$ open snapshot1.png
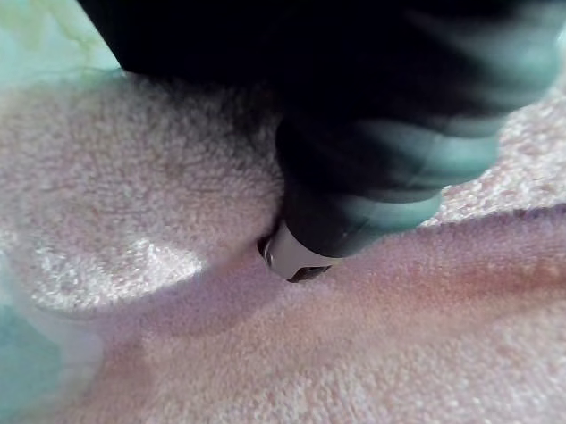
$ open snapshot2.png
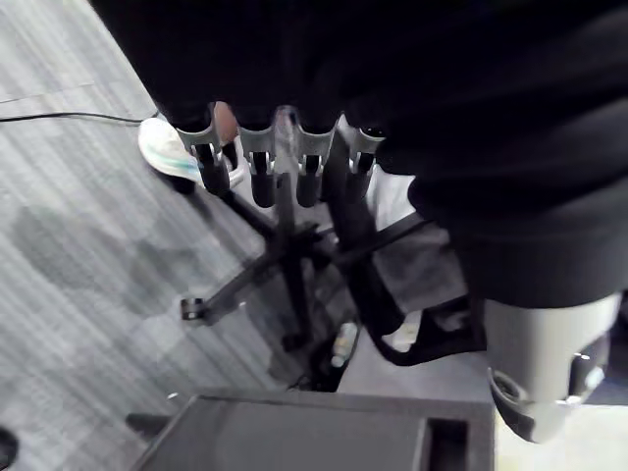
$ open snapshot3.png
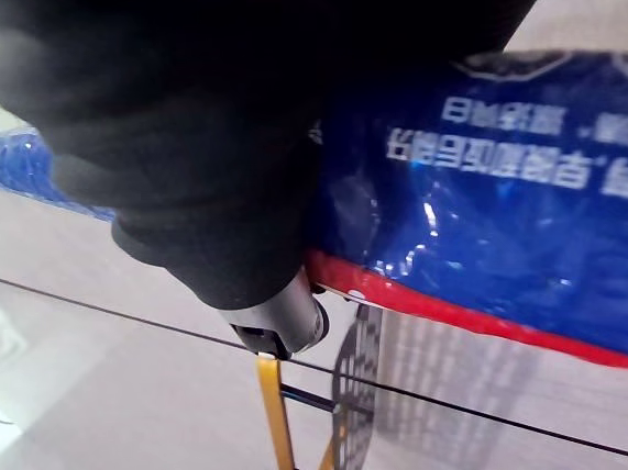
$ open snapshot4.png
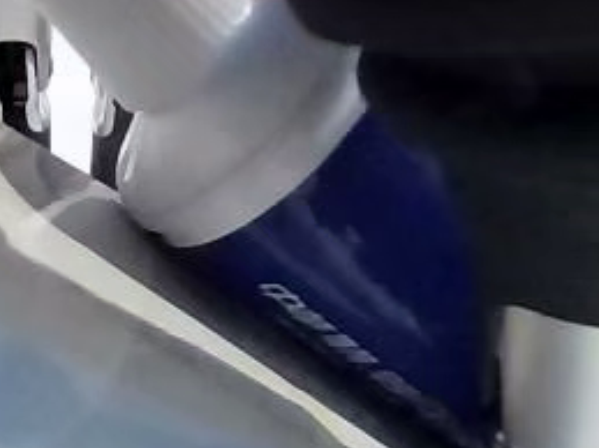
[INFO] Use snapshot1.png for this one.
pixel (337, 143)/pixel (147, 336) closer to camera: pixel (337, 143)
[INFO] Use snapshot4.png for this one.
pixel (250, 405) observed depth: 9.9 centimeters
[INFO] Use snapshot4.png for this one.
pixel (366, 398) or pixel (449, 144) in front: pixel (449, 144)
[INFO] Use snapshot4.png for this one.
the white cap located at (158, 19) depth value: 10.7 centimeters
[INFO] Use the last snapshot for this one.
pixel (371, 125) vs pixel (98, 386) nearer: pixel (98, 386)
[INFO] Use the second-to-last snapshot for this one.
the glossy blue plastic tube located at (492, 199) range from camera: 6.9 centimeters
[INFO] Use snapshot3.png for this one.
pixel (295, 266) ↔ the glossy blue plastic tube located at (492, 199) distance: 4.5 centimeters
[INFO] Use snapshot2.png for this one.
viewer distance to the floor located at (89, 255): 59.9 centimeters
